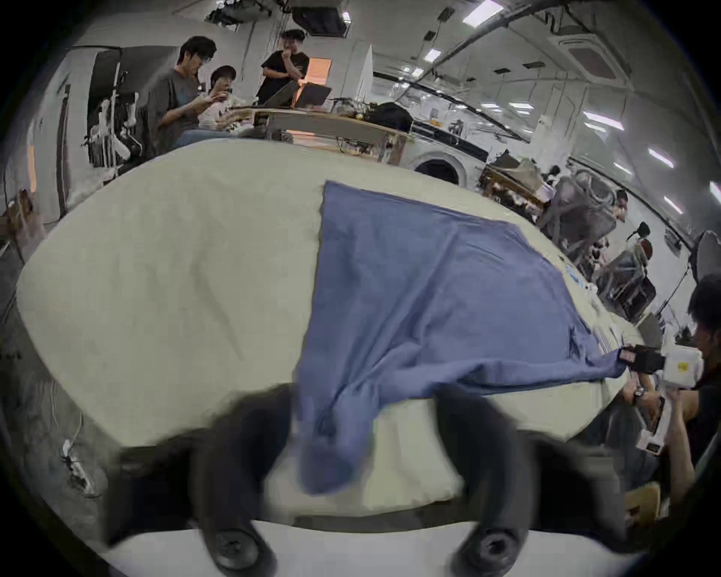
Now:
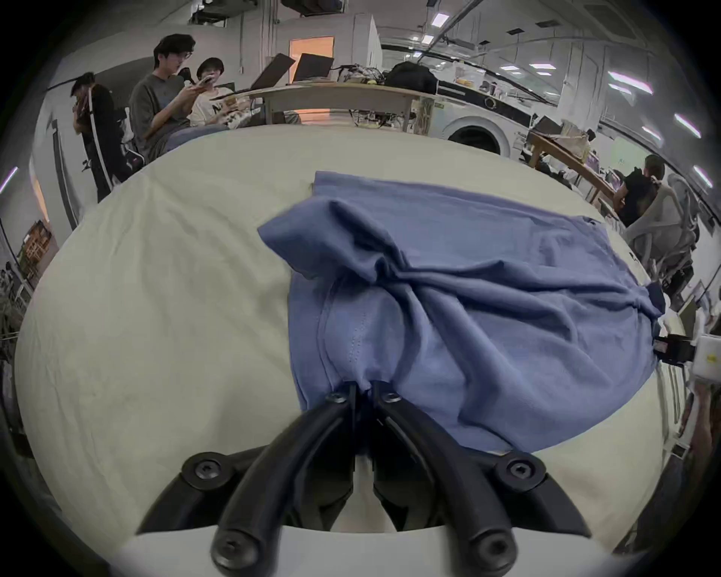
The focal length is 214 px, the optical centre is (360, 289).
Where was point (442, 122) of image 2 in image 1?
[411, 155]
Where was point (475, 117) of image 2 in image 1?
[440, 153]
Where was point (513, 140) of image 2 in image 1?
[470, 173]
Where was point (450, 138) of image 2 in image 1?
[416, 167]
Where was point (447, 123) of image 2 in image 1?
[416, 155]
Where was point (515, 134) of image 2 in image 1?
[472, 168]
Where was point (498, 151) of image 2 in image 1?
[455, 180]
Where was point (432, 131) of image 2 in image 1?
[402, 161]
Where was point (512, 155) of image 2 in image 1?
[469, 184]
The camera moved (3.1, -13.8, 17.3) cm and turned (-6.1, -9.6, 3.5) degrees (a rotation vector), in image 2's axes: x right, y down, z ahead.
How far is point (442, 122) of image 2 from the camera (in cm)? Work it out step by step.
Match in image 1: (411, 155)
Lens distortion: too large to triangulate
Estimated depth ≈ 84.8 cm
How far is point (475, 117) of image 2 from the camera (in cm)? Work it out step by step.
Match in image 1: (440, 153)
Lens distortion: too large to triangulate
Estimated depth ≈ 77.9 cm
